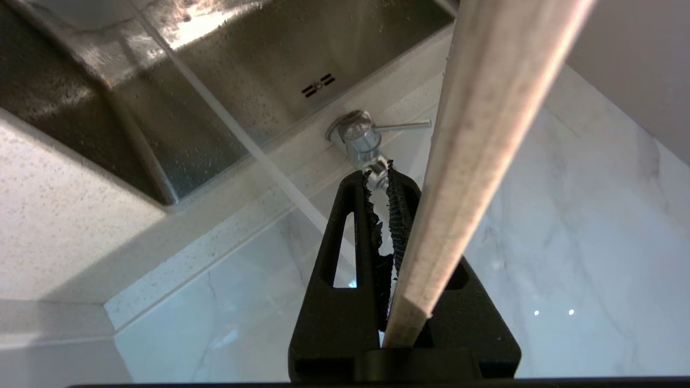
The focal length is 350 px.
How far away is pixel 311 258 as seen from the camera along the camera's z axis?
0.52 meters

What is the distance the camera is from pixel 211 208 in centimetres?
47.3

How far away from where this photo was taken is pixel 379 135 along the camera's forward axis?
456 millimetres

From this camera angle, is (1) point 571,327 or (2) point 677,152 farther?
(2) point 677,152

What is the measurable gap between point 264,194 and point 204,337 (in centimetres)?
21.7

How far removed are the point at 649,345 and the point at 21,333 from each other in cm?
76.7

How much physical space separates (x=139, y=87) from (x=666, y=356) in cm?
82.4

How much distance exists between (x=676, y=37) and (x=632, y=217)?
26.6 centimetres

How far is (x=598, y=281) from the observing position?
0.51m

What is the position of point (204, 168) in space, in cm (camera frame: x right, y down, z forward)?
(-18.3, -3.7, 45.4)

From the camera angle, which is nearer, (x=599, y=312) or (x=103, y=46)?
(x=103, y=46)

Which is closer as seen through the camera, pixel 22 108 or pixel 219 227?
pixel 22 108

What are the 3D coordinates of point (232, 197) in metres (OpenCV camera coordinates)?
(-0.156, 0.002, 0.483)

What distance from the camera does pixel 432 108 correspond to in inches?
23.63

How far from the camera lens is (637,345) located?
1.575 ft

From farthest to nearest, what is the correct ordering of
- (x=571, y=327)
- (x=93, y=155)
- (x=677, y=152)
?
1. (x=677, y=152)
2. (x=571, y=327)
3. (x=93, y=155)

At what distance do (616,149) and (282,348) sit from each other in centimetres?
62.8

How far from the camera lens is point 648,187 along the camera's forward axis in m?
0.56

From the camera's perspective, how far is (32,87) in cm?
29.0

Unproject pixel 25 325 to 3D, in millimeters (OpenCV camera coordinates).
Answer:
(-321, 130, 347)

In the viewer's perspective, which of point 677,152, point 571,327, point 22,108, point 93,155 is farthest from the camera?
point 677,152

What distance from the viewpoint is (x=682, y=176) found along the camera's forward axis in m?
0.56

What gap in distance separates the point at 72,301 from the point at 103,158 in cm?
21.5
